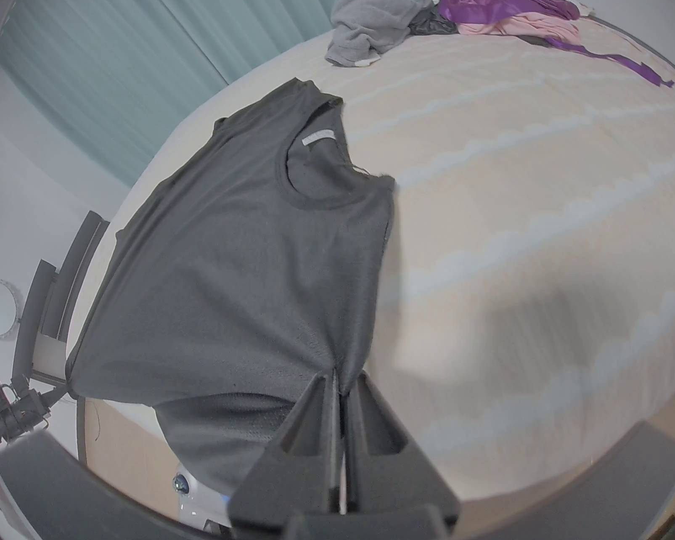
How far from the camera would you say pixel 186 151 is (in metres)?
0.44

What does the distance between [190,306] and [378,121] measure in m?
0.23

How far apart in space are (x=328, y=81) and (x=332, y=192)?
0.27 m

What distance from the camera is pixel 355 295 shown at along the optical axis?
0.345 ft

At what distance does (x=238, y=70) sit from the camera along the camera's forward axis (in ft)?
3.30

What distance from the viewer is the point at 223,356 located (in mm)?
124

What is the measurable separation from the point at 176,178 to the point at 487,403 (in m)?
0.44

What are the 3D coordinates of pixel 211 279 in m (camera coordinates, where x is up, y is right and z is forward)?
(-0.008, -0.098, 0.157)

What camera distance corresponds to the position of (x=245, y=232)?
0.545 feet

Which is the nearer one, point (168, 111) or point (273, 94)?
point (273, 94)

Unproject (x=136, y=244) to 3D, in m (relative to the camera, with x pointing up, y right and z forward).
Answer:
(0.035, -0.304, 0.255)

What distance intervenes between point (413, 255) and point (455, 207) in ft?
0.13

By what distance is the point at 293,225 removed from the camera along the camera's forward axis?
0.488 ft

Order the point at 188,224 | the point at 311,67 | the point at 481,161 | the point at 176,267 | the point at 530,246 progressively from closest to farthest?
the point at 530,246 → the point at 481,161 → the point at 176,267 → the point at 188,224 → the point at 311,67

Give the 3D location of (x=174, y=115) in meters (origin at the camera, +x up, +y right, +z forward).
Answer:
(1.173, -1.258, 1.182)

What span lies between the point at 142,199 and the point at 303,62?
22.42 inches

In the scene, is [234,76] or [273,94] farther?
[234,76]

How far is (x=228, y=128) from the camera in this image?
0.30 metres

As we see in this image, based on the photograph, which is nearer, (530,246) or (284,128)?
(530,246)

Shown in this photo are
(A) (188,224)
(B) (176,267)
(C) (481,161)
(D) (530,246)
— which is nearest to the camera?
(D) (530,246)

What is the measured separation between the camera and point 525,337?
76 mm

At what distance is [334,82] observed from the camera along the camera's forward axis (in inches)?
10.32

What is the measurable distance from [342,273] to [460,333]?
6.5cm
